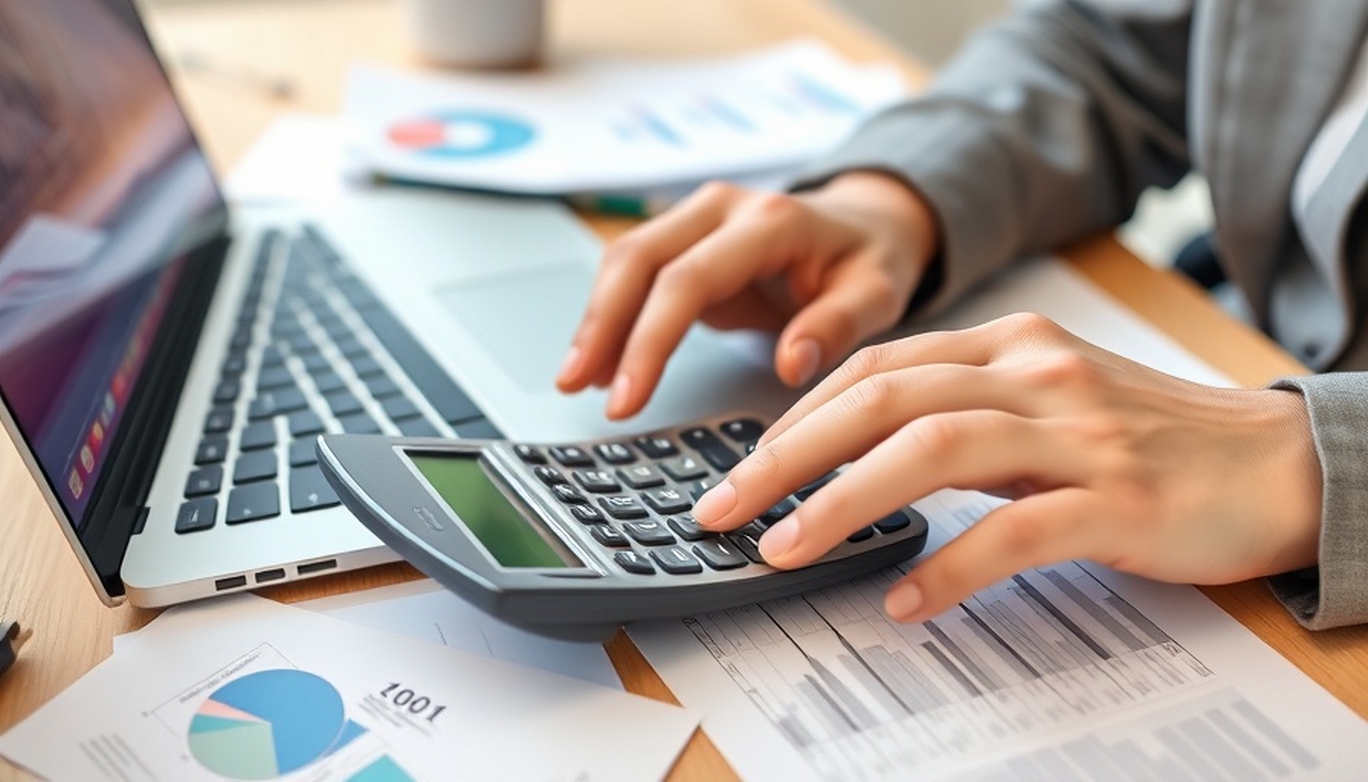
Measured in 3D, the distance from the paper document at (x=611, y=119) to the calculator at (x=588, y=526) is 36.4 centimeters.
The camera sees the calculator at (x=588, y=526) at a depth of 52.1 centimeters.
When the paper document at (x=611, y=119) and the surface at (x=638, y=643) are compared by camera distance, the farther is the paper document at (x=611, y=119).
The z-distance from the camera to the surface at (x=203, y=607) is 52.7 centimeters.
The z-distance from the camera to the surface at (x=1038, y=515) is 50.5 centimeters.
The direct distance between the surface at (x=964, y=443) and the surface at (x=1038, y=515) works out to 2.8 centimeters.
